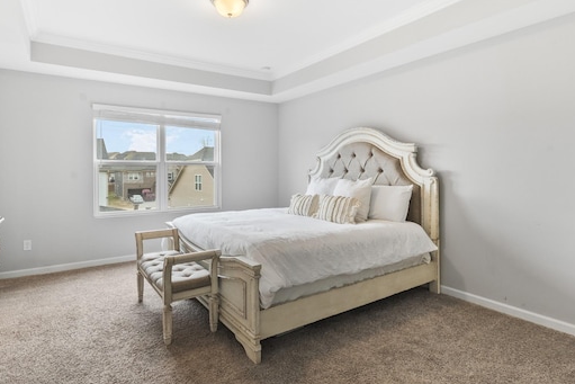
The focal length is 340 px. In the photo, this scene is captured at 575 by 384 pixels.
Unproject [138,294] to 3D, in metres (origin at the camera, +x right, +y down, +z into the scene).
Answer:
(-1.33, 0.91, 3.03)

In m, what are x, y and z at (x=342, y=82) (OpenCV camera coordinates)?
(0.68, -1.36, 4.26)

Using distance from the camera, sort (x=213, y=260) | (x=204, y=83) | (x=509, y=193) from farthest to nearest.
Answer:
(x=204, y=83), (x=509, y=193), (x=213, y=260)

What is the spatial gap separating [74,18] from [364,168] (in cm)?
323

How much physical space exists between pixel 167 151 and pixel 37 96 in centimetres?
156

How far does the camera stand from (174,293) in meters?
2.30

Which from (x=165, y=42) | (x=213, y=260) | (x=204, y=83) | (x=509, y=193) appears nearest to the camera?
(x=213, y=260)

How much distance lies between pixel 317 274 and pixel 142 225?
2875mm

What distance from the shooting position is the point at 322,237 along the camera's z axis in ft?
8.37

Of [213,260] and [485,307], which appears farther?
[485,307]

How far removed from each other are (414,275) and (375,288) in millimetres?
546

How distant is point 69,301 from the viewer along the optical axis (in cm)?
302

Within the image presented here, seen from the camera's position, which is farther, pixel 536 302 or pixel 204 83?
pixel 204 83

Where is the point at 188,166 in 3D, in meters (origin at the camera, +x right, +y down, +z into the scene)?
(-1.41, -0.37, 4.75)

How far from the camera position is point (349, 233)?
8.92ft

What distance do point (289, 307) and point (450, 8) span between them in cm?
261

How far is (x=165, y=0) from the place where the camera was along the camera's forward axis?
2.64 m

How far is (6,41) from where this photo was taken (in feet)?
8.91

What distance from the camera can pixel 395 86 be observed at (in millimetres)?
3706

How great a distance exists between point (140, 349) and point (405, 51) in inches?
128

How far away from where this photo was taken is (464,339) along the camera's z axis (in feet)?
8.29

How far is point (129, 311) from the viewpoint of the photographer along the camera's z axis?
9.30 feet
